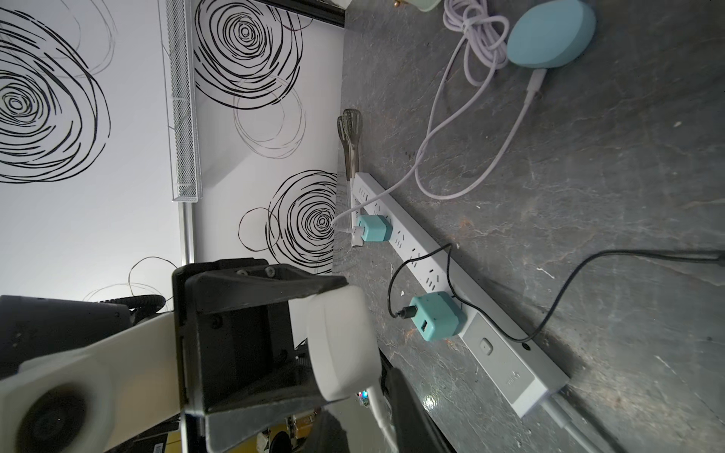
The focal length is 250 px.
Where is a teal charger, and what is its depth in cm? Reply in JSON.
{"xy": [439, 318], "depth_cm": 28.9}
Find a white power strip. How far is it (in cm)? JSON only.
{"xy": [525, 375], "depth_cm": 22.6}
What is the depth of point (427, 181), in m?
0.41
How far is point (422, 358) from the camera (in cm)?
39.6
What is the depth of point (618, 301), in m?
0.20
